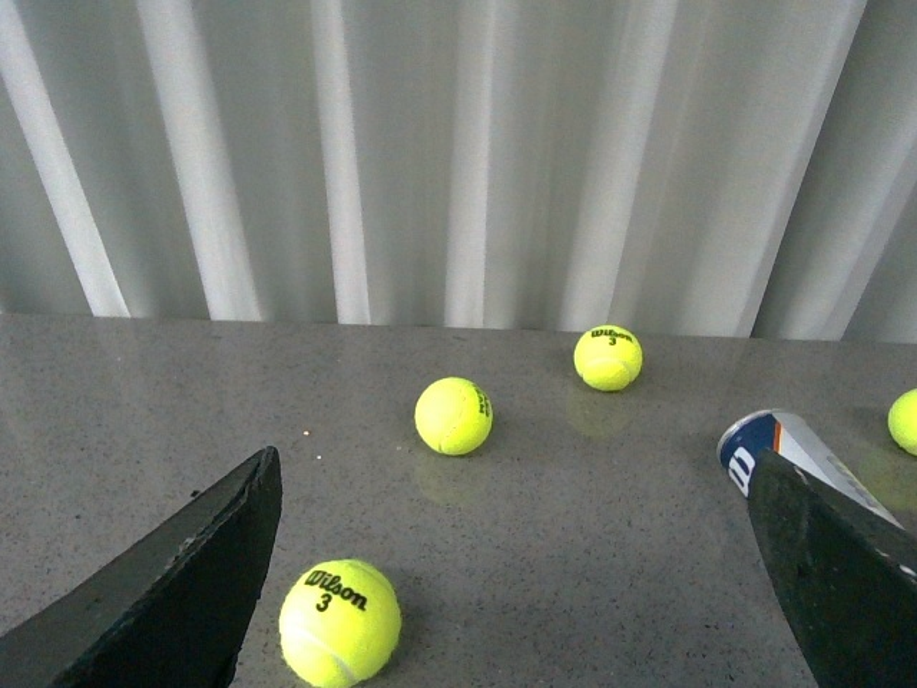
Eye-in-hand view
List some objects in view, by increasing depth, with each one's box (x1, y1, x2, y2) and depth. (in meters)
- yellow tennis ball: [279, 559, 401, 688], 0.303 m
- silver blue can: [716, 410, 900, 526], 0.418 m
- yellow tennis ball: [414, 377, 493, 456], 0.476 m
- yellow tennis ball: [888, 388, 917, 456], 0.538 m
- yellow tennis ball: [575, 324, 643, 391], 0.573 m

